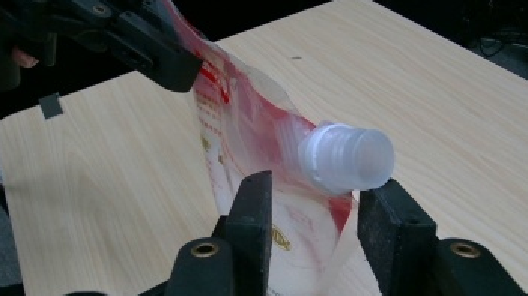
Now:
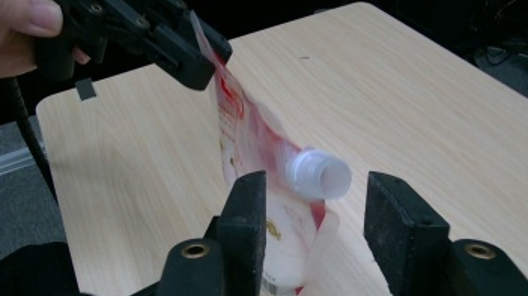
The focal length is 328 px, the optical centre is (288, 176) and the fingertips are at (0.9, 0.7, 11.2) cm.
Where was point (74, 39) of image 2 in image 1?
[11, 37]
